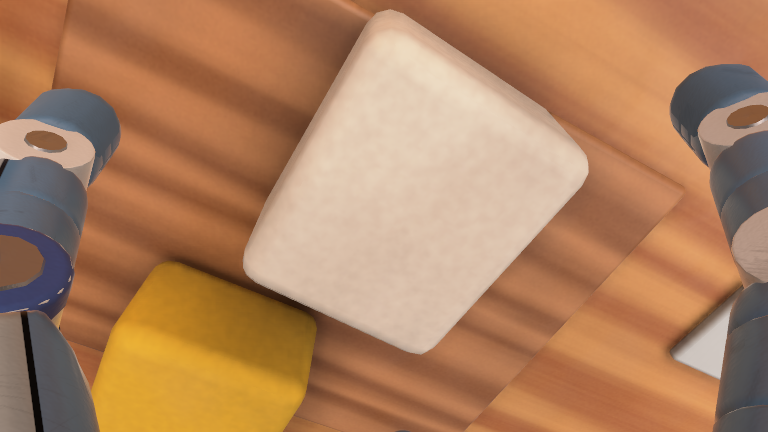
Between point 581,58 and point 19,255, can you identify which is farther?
point 581,58

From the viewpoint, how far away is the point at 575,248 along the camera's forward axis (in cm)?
25.1

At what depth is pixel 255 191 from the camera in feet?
0.771

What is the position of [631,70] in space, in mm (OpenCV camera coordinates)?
(105, -62, 209)

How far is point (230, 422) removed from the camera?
0.746 ft

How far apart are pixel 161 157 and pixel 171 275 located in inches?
2.24

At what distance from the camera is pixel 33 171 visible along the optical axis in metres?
0.083

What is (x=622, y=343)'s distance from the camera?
28.8 centimetres

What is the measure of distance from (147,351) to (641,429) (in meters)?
0.306

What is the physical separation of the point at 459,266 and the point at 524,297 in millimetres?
100

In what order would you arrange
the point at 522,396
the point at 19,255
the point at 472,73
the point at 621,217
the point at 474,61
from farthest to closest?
the point at 522,396 > the point at 621,217 > the point at 474,61 > the point at 472,73 > the point at 19,255

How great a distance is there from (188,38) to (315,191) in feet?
0.298

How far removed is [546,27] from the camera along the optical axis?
0.201 meters

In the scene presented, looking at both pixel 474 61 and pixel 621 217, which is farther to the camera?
pixel 621 217

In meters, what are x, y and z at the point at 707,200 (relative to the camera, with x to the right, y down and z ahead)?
(0.157, -0.008, 0.240)

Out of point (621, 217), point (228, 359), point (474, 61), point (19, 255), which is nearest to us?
point (19, 255)

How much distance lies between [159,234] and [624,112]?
227mm

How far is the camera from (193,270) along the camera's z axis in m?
0.249

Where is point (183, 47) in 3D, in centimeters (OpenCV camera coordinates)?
(-8.2, -6.9, 20.2)

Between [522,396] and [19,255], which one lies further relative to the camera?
[522,396]

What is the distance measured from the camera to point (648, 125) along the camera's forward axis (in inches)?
8.71

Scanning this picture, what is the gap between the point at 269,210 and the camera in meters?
0.180

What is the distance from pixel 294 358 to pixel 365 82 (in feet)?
0.466
